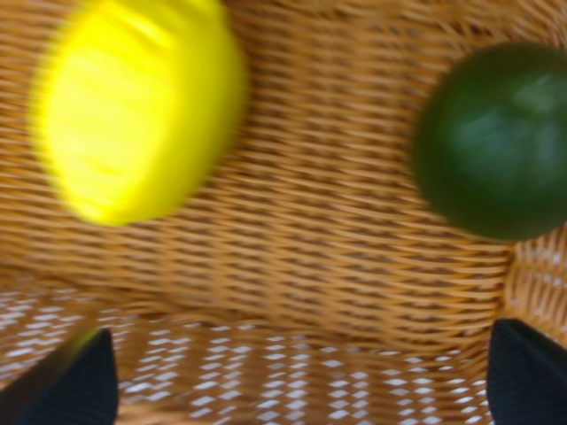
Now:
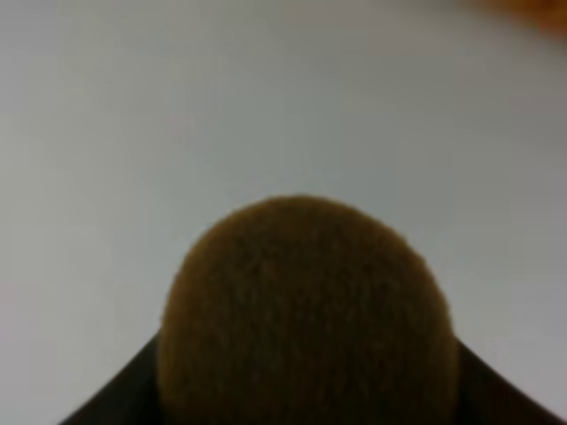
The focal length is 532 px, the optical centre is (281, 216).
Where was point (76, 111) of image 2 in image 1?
out of view
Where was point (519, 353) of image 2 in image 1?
out of view
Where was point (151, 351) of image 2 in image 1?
on the gripper
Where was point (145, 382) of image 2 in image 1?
on the gripper
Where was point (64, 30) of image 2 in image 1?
out of view
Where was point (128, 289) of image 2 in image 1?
out of view
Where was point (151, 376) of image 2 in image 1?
on the gripper
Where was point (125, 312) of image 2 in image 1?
out of view
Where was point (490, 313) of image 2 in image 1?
out of view
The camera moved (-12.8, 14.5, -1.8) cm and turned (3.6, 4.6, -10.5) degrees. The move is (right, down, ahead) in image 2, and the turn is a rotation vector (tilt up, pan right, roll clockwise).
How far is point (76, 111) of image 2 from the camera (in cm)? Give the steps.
In image 1: out of view, so can't triangulate
Depth by eye ≈ 26.4 cm
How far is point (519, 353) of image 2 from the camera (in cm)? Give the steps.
In image 1: out of view, so can't triangulate
Depth by eye ≈ 26.3 cm
